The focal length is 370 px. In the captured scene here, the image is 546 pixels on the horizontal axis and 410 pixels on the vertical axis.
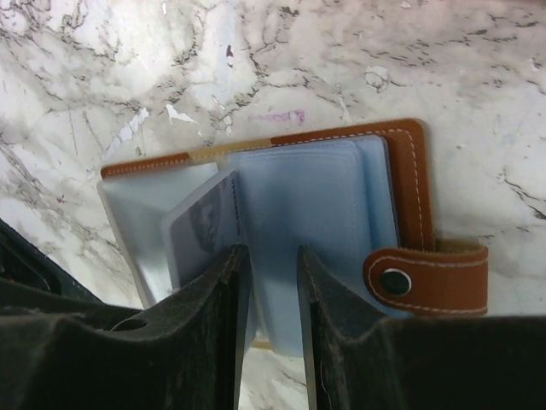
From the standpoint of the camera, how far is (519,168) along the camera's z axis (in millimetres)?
102

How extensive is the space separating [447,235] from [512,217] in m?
0.02

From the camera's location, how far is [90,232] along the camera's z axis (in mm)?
267

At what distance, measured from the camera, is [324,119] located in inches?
5.21

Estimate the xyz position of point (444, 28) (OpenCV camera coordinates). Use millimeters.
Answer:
(48, -49, 102)

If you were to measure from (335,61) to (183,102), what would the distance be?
0.08 m

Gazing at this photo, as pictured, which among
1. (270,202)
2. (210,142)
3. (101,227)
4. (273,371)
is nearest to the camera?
(270,202)

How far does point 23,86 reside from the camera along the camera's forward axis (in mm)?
253

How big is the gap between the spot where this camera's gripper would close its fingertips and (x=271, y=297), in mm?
27

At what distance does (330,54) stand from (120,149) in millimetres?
139

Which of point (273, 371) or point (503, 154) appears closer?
point (503, 154)

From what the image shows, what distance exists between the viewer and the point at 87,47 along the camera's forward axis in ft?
0.65

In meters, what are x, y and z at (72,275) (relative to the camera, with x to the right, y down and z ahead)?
(-0.167, 0.059, 0.313)

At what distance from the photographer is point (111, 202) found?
0.21 m

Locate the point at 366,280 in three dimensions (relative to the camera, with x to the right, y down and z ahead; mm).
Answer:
(32, 26, 127)

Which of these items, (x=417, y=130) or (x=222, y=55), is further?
(x=222, y=55)

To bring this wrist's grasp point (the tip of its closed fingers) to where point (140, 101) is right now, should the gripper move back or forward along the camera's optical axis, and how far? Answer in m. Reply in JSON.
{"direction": "forward", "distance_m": 0.038}

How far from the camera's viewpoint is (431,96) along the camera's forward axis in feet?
0.36

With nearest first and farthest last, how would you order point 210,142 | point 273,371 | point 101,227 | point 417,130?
1. point 417,130
2. point 210,142
3. point 273,371
4. point 101,227

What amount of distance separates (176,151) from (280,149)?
0.219 ft

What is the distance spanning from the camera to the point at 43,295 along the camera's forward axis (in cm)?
11.2

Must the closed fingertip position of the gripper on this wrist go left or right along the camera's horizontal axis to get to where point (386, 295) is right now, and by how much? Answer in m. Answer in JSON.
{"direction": "right", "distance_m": 0.039}

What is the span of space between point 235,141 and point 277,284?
0.210ft

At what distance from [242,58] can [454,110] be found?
0.263ft

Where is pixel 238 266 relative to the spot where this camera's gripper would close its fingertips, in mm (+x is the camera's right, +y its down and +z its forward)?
(-11, 1, -27)

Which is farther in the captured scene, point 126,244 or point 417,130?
point 126,244

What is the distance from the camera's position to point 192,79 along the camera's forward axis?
6.39 inches
